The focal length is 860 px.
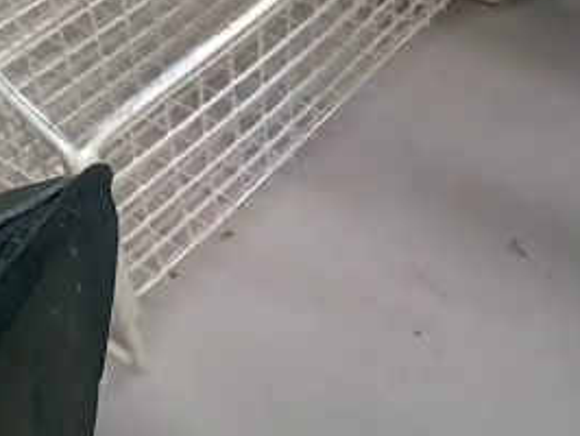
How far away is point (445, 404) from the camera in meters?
0.271

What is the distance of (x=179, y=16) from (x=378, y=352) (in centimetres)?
18.6

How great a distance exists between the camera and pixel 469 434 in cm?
26.3

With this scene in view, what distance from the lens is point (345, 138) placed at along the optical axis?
341 millimetres

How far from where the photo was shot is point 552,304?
0.291 metres

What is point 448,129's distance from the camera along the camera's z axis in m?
0.342

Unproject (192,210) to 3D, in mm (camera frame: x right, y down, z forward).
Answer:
(-35, -4, 314)

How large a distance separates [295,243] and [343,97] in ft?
0.243

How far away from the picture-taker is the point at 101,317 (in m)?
0.096

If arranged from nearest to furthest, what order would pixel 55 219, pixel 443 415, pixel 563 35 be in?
pixel 55 219, pixel 443 415, pixel 563 35

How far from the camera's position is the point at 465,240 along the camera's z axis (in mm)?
309

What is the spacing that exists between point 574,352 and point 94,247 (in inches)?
8.74

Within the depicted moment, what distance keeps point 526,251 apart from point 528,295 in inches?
0.72

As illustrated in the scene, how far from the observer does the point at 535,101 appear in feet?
1.150

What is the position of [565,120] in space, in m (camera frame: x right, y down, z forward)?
(0.112, -0.040, 0.343)

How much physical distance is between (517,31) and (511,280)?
135 millimetres

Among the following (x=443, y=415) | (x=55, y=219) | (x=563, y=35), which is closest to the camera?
(x=55, y=219)

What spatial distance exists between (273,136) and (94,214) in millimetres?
248

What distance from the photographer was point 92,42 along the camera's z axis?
375 mm

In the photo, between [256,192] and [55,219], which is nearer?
[55,219]

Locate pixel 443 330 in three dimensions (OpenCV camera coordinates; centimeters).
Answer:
(5.1, 3.6, 28.7)

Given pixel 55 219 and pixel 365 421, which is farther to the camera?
pixel 365 421
